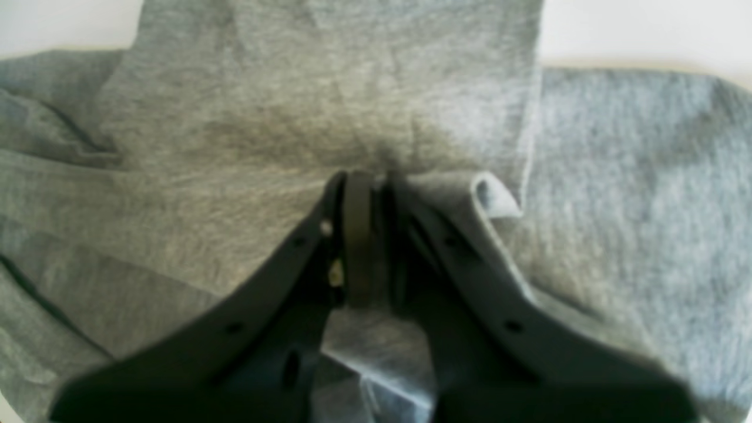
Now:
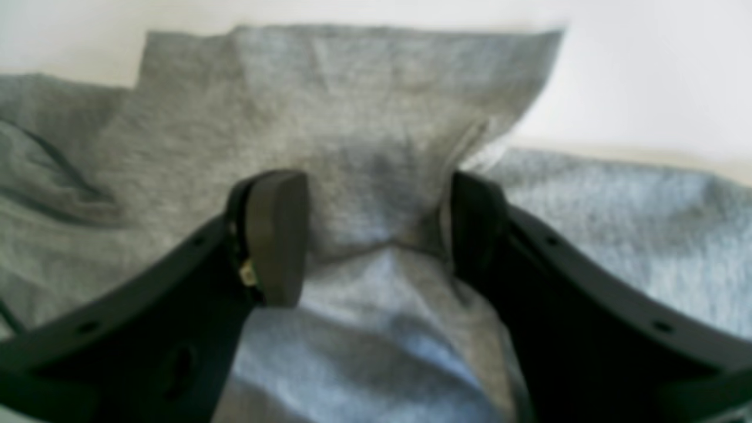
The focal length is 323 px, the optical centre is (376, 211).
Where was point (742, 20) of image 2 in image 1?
out of view
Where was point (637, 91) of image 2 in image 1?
out of view
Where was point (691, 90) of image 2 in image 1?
out of view
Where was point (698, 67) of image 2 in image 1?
out of view
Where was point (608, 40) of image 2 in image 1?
out of view
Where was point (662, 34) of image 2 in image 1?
out of view
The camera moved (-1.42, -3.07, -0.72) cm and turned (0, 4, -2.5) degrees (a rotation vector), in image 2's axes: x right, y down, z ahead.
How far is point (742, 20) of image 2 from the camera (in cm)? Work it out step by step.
Match in image 1: out of view, so can't triangulate
Estimated depth ≈ 11.4 cm
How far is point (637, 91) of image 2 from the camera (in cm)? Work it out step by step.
Match in image 1: out of view, so can't triangulate
Estimated depth ≈ 12.1 cm
